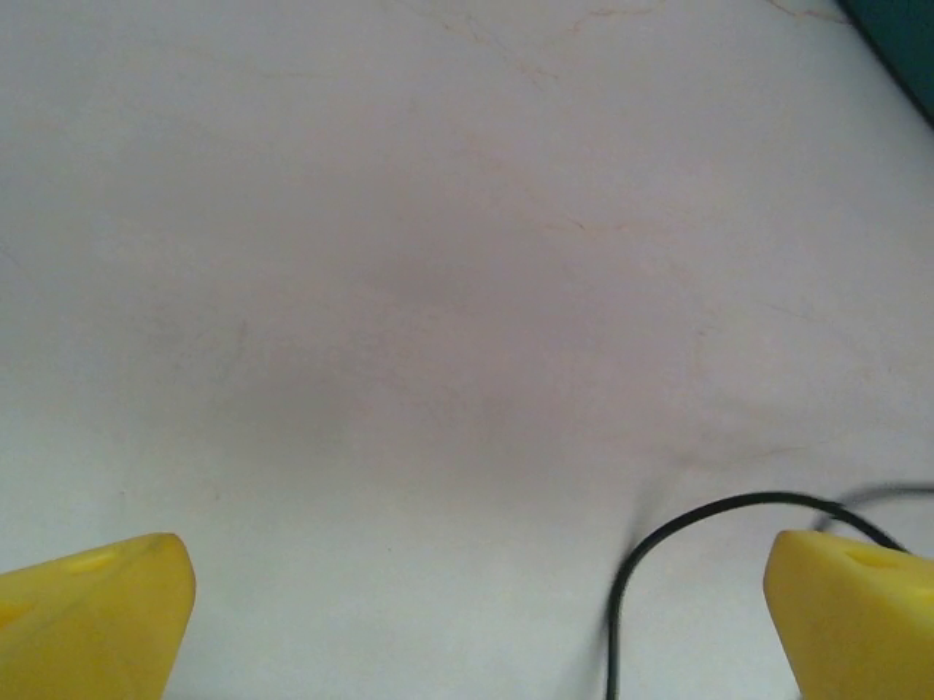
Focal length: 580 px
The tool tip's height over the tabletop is 0.056 m.
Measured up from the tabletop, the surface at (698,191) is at 0.000 m.
